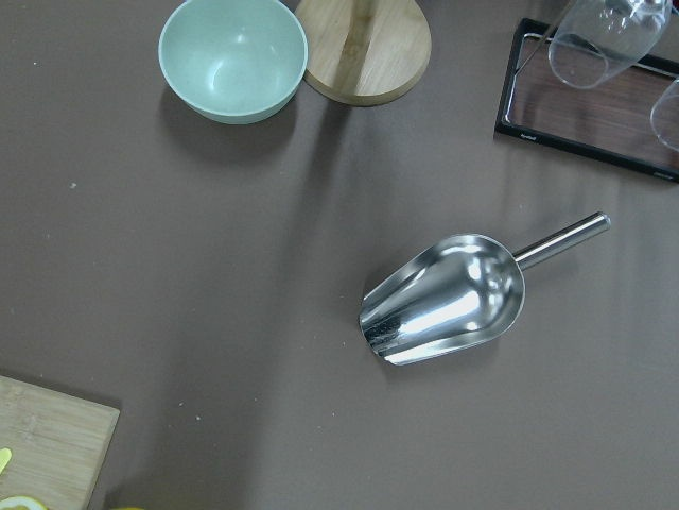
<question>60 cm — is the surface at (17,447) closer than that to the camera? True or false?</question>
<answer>True.</answer>
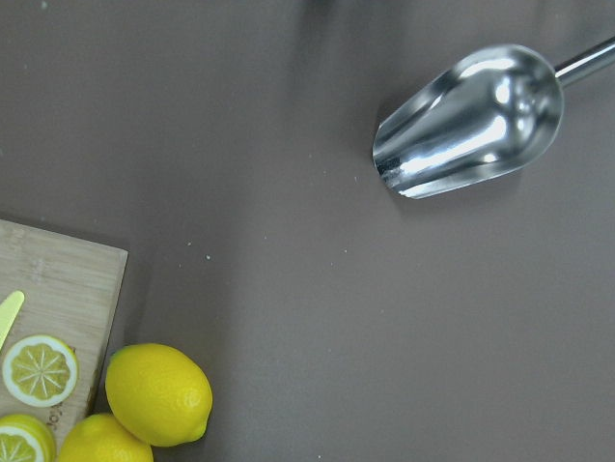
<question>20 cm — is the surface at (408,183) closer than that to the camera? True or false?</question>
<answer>False.</answer>
